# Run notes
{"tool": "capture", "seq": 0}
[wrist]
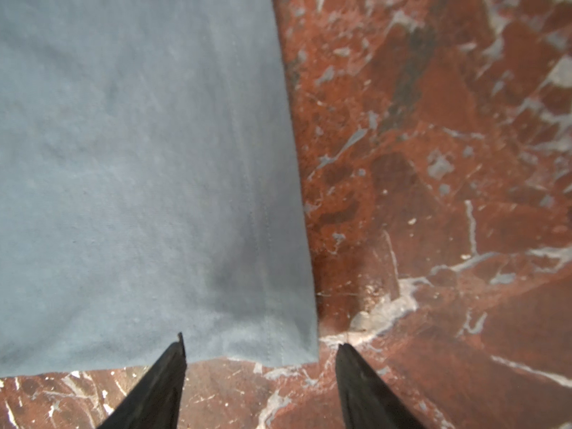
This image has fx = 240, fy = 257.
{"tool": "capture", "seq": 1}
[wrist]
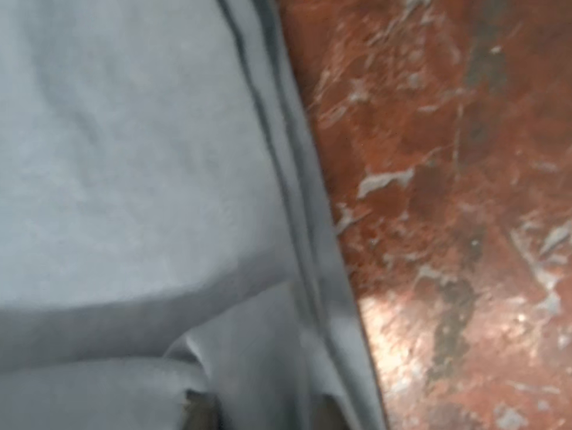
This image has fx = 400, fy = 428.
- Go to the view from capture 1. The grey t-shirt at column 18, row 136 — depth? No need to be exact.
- 12cm
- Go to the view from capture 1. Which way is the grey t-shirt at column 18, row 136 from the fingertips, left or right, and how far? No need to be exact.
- 7cm to the left
